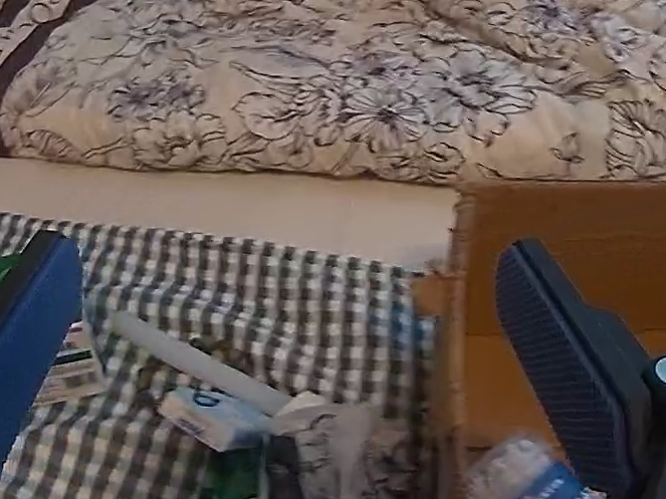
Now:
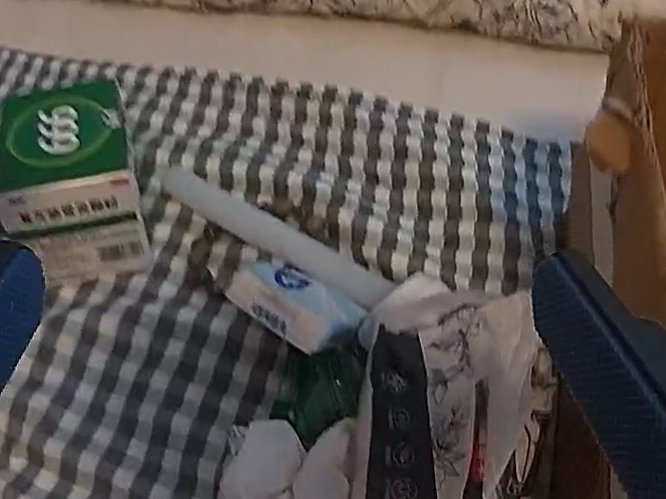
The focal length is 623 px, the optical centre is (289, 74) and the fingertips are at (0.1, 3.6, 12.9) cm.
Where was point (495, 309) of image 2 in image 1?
[346, 418]
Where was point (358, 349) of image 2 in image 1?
[264, 449]
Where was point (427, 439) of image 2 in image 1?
out of view
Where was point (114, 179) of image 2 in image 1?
[71, 327]
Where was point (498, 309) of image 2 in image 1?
[349, 417]
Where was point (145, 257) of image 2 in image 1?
[100, 384]
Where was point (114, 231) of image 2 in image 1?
[74, 365]
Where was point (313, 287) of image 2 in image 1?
[223, 404]
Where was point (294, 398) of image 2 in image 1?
[217, 485]
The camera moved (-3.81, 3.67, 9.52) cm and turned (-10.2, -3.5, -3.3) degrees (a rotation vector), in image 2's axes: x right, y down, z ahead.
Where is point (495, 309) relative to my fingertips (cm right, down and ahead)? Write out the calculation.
Same point in image 1: (346, 418)
Lens distortion: too large to triangulate
Estimated depth ~ 21.0 cm
Right of the camera ~ 7.6 cm
Down from the camera ~ 8.7 cm
Offset = (right, down, depth) - fingertips = (7.6, 8.7, 21.0) - (0.1, 3.6, 12.9) = (7.5, 5.1, 8.1) cm
Is that point where the fingertips would close? no
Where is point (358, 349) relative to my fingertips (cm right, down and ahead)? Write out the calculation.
Same point in image 1: (264, 449)
Lens distortion: too large to triangulate
Estimated depth ~ 27.1 cm
Right of the camera ~ 3.2 cm
Down from the camera ~ 13.0 cm
Offset = (right, down, depth) - fingertips = (3.2, 13.0, 27.1) - (0.1, 3.6, 12.9) = (3.1, 9.4, 14.2) cm
Is that point where the fingertips would close? no
